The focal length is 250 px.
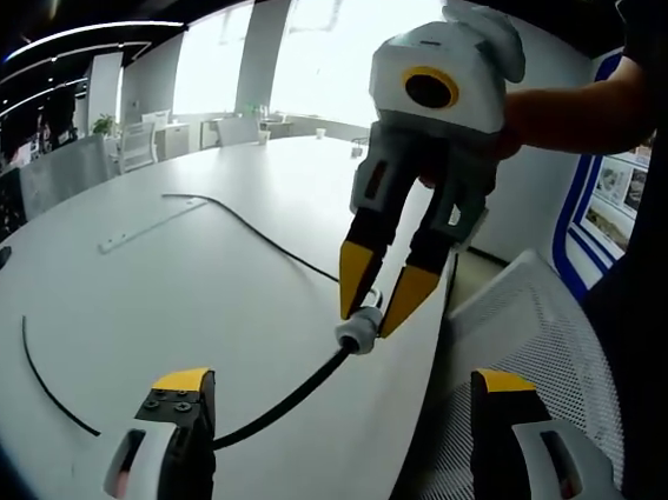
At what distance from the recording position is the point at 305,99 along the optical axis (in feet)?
8.831

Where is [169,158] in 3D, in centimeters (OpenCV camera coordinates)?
(-243.7, -138.4, 291.9)

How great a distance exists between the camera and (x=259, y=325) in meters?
0.288

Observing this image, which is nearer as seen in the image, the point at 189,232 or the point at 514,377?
the point at 514,377

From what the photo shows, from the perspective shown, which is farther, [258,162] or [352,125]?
[352,125]

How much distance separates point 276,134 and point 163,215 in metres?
2.657

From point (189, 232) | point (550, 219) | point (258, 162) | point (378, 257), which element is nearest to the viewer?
point (378, 257)

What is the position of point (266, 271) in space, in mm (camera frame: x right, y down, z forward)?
(-105, 33, 380)

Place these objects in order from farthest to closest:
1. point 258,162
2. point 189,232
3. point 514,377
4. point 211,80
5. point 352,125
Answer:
point 211,80 → point 352,125 → point 258,162 → point 189,232 → point 514,377

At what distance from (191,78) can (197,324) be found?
5177 mm

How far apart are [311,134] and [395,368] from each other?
2976 mm

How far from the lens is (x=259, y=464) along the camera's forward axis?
14.8 cm

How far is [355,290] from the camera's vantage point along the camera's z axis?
0.483ft

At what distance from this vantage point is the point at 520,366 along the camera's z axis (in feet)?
0.621

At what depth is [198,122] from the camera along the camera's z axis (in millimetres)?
3173

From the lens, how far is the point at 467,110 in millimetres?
97

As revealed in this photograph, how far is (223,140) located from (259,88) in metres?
2.252

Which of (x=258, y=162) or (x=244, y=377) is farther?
(x=258, y=162)

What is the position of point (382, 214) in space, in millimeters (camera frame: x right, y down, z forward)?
(29, -21, 147)

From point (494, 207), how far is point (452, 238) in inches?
93.95

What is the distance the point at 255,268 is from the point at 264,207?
0.246 metres

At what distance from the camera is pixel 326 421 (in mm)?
197

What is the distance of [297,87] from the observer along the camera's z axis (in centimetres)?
266.0
